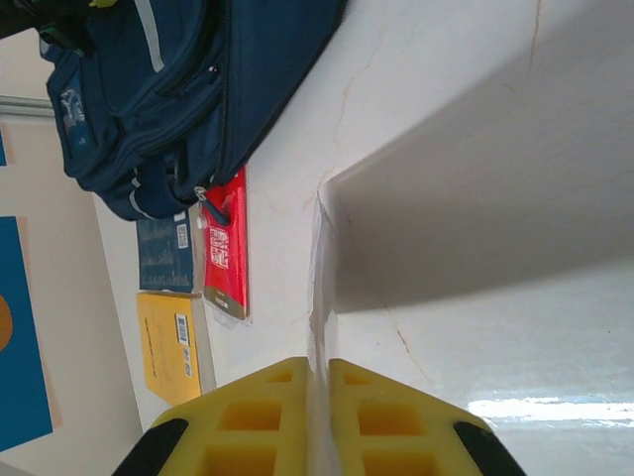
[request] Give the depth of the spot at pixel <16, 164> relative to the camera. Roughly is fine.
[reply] 79 cm
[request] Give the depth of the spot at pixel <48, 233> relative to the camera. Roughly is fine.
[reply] 78 cm
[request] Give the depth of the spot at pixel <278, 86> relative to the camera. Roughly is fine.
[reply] 23 cm
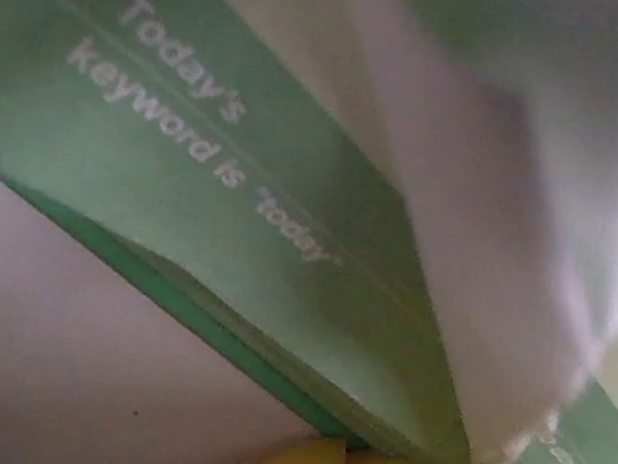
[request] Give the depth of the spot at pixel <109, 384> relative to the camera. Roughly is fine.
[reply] 8 cm
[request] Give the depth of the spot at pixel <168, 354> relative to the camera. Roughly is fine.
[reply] 8 cm
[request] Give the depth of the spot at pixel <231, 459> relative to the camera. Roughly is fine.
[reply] 9 cm
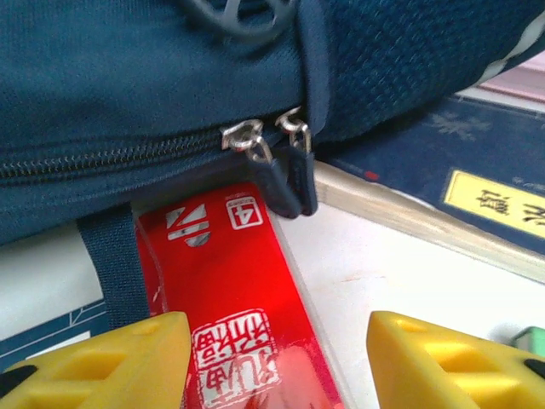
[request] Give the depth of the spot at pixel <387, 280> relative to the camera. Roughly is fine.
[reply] 17 cm
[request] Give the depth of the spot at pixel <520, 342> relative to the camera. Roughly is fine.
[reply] 14 cm
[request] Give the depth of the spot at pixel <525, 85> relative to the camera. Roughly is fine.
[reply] 26 cm
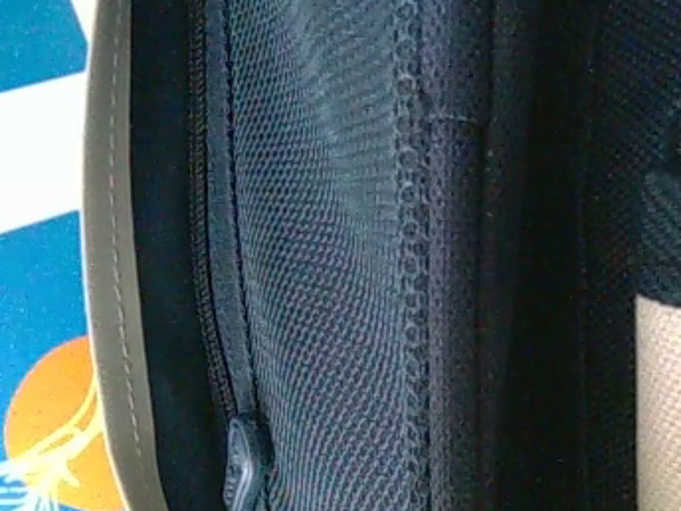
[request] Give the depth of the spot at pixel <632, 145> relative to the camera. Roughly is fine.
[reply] 7 cm
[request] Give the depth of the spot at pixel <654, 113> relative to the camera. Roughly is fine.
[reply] 7 cm
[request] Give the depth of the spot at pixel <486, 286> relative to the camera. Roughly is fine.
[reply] 7 cm
